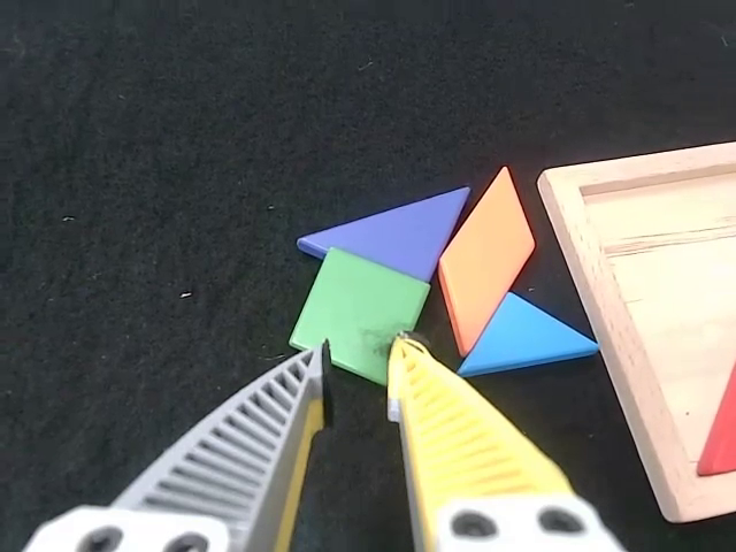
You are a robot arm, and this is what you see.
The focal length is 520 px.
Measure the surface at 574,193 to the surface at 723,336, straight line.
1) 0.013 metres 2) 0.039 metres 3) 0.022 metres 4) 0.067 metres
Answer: 4) 0.067 metres
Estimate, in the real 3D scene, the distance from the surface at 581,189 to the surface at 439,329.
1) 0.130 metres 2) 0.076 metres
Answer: 2) 0.076 metres
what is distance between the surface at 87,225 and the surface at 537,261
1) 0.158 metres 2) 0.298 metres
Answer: 1) 0.158 metres
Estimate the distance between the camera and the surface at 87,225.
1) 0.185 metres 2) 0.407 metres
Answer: 1) 0.185 metres
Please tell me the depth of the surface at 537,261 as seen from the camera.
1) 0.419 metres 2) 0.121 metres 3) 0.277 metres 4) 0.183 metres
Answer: 4) 0.183 metres
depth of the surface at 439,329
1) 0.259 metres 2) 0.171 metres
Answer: 2) 0.171 metres
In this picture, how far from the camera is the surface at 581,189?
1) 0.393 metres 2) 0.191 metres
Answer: 2) 0.191 metres
